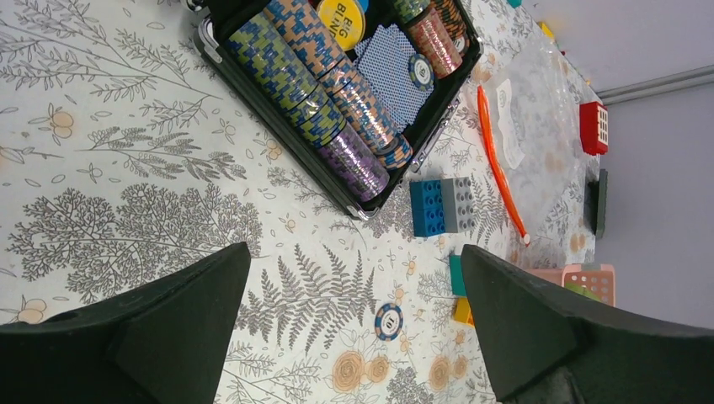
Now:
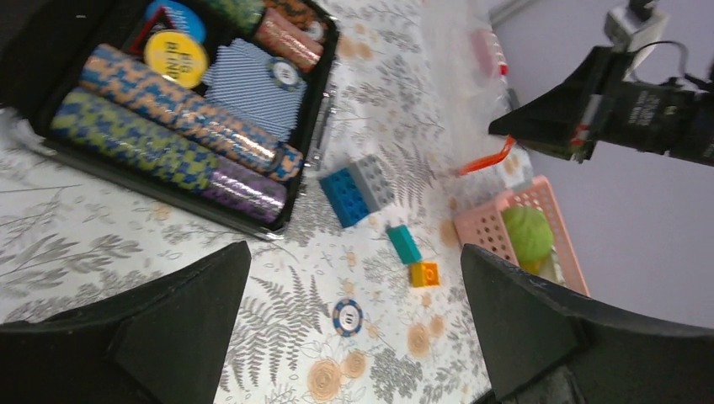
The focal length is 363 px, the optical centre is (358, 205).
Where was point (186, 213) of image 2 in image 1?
[294, 161]
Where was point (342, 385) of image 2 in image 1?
[361, 383]
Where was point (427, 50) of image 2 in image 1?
[541, 102]
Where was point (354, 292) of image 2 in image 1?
[402, 300]
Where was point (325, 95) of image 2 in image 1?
[448, 106]
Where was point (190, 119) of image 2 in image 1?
[336, 77]
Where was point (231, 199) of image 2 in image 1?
[341, 166]
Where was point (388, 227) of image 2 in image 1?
[452, 253]
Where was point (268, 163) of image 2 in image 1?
[381, 147]
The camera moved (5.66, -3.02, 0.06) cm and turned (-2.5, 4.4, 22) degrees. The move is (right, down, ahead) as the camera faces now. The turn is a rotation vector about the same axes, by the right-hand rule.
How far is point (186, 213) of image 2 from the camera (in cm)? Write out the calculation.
In image 1: (294, 161)
Lens distortion: small
Corrected for the turn = (294, 161) rotated by (2.5, -4.4, -22) degrees = (250, 178)
Parallax in x = 250 - 186 = 64 px
Pixels from centre = 250 - 358 = -108 px
Depth = (focal length × move right - pixels from centre × move ahead) / parallax = (363 × 5.66 - (-108) × 0.06) / 64 = (2054.58 - (-6.48)) / 64 = 2061.06 / 64 = 32.2 cm
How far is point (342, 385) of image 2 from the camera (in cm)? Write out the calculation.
In image 1: (361, 383)
Lens distortion: small
Corrected for the turn = (361, 383) rotated by (2.5, -4.4, -22) degrees = (396, 355)
Parallax in x = 396 - 342 = 54 px
Pixels from centre = 396 - 358 = 38 px
Depth = (focal length × move right - pixels from centre × move ahead) / parallax = (363 × 5.66 - 38 × 0.06) / 54 = (2054.58 - 2.28) / 54 = 2052.3 / 54 = 38.0 cm
